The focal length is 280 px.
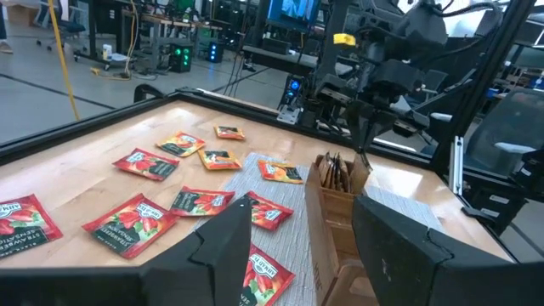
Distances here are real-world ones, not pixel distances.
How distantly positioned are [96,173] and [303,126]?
473 mm

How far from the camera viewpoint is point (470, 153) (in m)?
1.176

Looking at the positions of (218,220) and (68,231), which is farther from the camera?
(68,231)

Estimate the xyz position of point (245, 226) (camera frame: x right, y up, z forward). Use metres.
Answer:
(-0.009, -0.023, 0.089)

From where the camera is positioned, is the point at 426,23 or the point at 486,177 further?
the point at 486,177

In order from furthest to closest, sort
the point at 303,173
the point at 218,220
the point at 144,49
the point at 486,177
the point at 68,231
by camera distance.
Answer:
1. the point at 144,49
2. the point at 486,177
3. the point at 303,173
4. the point at 68,231
5. the point at 218,220

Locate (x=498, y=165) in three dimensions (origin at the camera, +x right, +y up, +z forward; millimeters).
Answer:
(874, -38, 1061)

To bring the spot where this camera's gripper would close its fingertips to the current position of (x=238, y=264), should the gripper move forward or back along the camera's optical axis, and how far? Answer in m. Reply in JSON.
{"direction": "back", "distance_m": 0.027}

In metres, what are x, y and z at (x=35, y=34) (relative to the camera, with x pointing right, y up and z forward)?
(-3.092, 1.568, 3.524)

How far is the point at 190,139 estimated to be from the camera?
514 millimetres

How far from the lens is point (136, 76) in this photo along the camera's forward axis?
3307mm

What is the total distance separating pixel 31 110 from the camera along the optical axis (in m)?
1.982

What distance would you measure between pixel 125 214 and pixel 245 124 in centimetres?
39.8

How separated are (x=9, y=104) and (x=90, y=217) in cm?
249.2

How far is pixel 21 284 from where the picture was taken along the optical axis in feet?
0.116

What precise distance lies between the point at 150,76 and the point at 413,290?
3775mm

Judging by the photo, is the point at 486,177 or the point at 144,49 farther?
the point at 144,49

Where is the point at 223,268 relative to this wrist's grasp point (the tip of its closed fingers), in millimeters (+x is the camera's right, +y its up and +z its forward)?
(-23, -9, -42)

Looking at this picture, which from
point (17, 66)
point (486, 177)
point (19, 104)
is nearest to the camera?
point (486, 177)

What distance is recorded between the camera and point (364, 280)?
23.6 cm

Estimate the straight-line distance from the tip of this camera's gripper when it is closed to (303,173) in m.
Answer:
0.391

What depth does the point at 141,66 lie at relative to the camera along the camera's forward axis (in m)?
3.476

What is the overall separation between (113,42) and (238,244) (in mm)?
4352

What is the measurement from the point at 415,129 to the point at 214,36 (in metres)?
4.184

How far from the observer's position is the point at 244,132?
61.4 cm

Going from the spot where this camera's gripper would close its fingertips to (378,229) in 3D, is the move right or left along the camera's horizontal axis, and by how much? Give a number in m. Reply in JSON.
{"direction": "right", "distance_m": 0.021}

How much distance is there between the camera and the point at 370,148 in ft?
2.266
